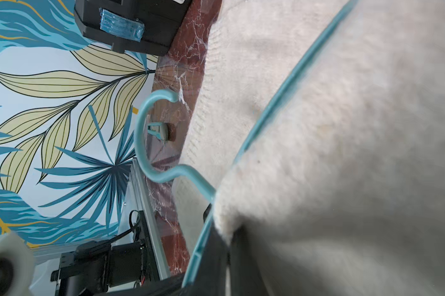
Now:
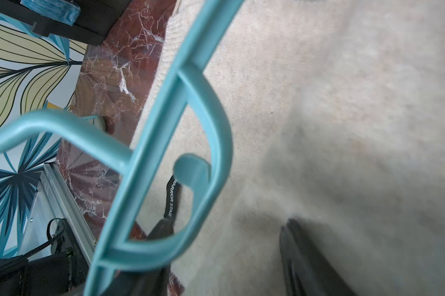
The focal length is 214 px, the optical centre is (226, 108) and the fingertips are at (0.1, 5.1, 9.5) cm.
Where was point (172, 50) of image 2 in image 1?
[213, 62]
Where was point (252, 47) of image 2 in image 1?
[295, 57]
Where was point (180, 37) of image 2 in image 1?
[220, 47]
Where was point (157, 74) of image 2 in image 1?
[201, 88]
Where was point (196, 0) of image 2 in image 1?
[236, 2]
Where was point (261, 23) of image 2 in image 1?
[308, 26]
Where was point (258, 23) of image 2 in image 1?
[303, 26]
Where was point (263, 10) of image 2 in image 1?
[311, 6]
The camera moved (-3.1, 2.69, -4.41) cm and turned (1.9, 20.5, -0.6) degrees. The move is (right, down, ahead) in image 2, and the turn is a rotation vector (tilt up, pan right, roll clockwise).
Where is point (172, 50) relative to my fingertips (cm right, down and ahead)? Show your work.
Match in image 1: (213, 62)
Lens distortion: small
Corrected for the turn = (213, 62) rotated by (-1.9, -20.5, 0.6) degrees = (132, 65)
Shift in x = 132 - 172 = -40 px
Pixels from centre = 132 - 226 = -94 px
Depth = (focal length * move right - pixels from centre * move ahead) / shift = (214 * (-3.1) - (-94) * (-4.41)) / (-40) = (-663.4 - 414.54) / (-40) = -1077.94 / (-40) = 26.9 cm
Right of the camera ~ -6.8 cm
Down from the camera ~ -6.9 cm
From the fingertips = (right, down, depth) - fingertips = (-6.8, -6.9, 26.9) - (0.1, 5.1, 9.5) = (-6.9, -12.0, 17.4) cm
Between the fingers? no
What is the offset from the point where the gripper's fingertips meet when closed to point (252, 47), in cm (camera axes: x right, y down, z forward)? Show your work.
Match in image 1: (295, 57)
Lens distortion: small
Corrected for the turn = (295, 57) rotated by (-1.9, -20.5, 0.6) degrees = (216, 67)
Shift in x = 216 - 252 = -36 px
Pixels from centre = 216 - 226 = -10 px
Depth = (focal length * move right - pixels from centre * move ahead) / shift = (214 * (-3.1) - (-10) * (-4.41)) / (-36) = (-663.4 - 44.1) / (-36) = -707.5 / (-36) = 19.7 cm
Right of the camera ~ 2.4 cm
Down from the camera ~ -5.2 cm
From the fingertips = (right, down, depth) - fingertips = (2.4, -5.2, 19.7) - (0.1, 5.1, 9.5) = (2.3, -10.3, 10.2) cm
Between the fingers? no
